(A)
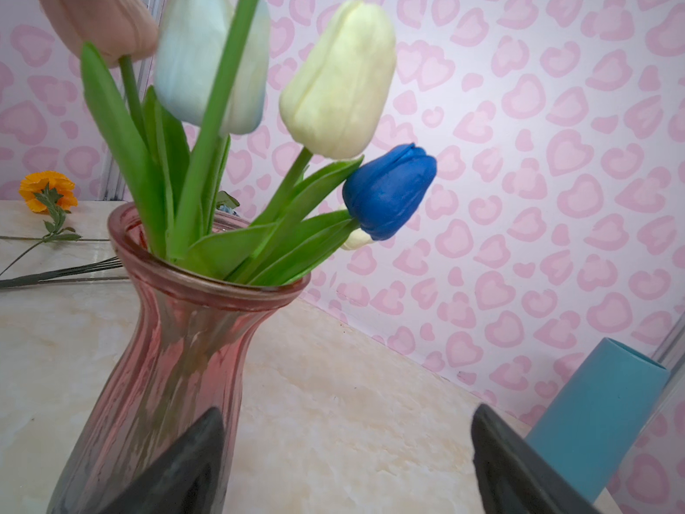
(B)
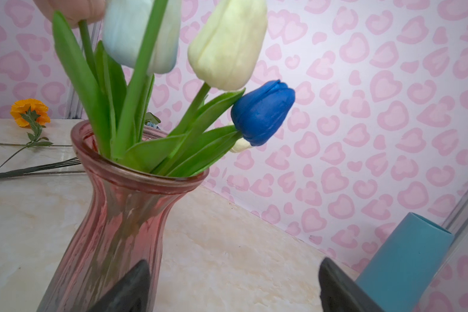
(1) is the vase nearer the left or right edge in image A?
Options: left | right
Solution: right
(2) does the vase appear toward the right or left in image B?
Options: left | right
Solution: right
